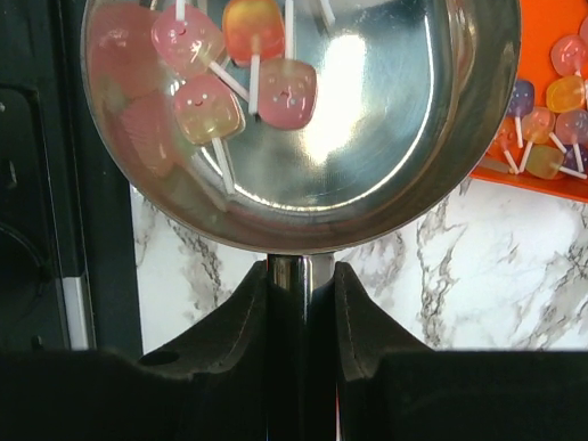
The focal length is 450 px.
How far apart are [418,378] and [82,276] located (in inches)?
11.27

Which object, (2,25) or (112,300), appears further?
(112,300)

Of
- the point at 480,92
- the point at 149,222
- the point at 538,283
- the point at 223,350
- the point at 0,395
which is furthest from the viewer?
the point at 538,283

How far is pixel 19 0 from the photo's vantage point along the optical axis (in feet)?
0.725

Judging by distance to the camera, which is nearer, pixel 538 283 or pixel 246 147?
pixel 246 147

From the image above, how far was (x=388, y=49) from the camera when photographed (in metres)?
0.140

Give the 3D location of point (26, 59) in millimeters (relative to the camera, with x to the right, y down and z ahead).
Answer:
(-135, -81, 232)

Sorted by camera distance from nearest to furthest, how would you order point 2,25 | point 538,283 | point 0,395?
point 0,395 < point 2,25 < point 538,283

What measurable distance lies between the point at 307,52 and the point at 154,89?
4.7 centimetres

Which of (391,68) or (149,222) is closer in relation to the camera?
(391,68)

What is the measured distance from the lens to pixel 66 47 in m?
0.236

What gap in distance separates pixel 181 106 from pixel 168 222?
0.157 m

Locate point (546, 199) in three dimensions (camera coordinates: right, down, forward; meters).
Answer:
(0.176, -0.014, 0.298)

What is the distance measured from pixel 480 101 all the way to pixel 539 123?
0.178m

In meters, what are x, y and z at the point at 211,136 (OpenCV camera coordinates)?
(-0.023, -0.024, 0.127)

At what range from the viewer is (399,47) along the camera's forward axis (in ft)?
0.460

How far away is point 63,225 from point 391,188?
217mm

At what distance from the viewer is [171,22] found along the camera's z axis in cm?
13.4

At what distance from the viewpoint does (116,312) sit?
29.5 centimetres

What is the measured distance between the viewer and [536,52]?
0.253 m

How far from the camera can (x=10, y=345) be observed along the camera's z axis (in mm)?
288

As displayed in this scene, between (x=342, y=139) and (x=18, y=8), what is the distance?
19.1 cm

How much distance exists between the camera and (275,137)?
0.129 metres
